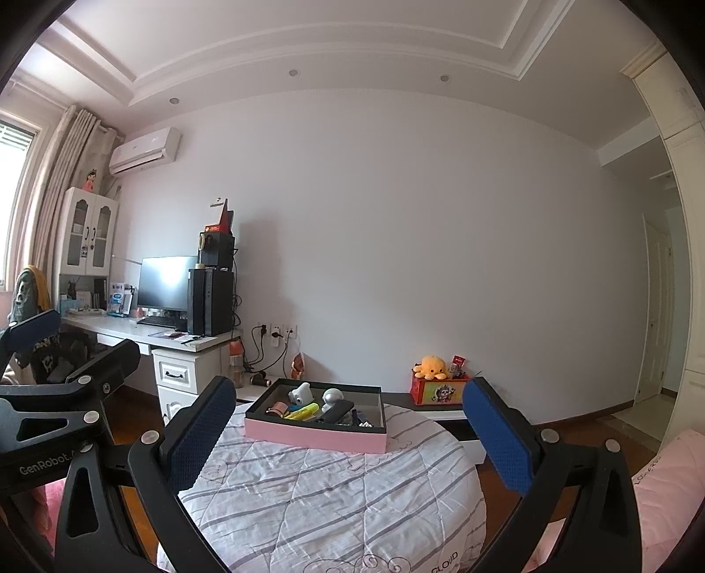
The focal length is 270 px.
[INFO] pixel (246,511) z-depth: 26cm
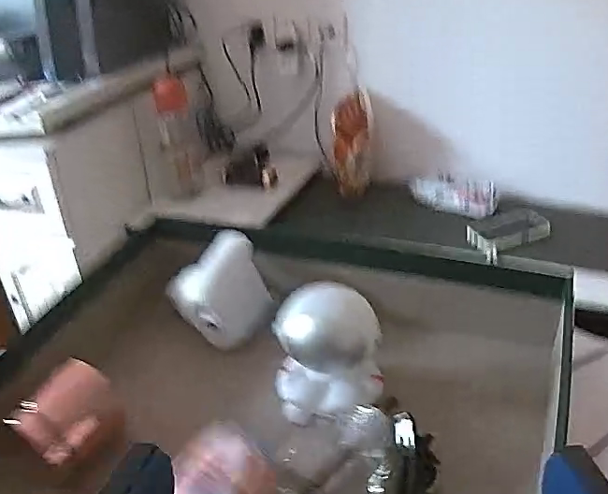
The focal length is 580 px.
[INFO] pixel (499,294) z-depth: 31cm
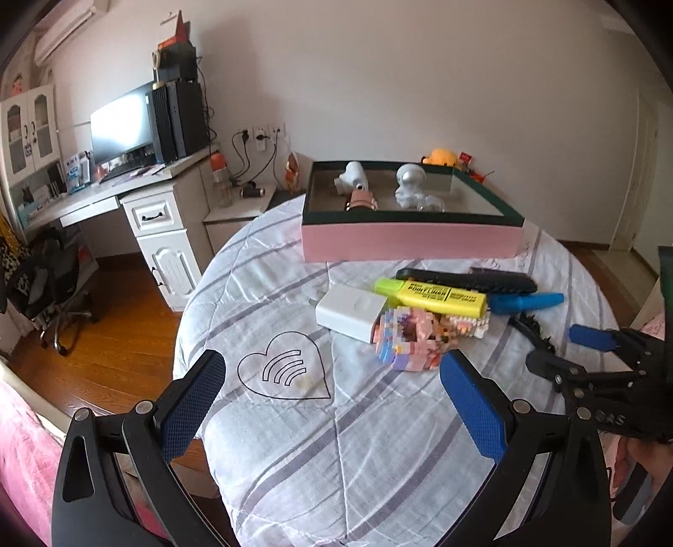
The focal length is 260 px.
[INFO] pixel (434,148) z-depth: 122cm
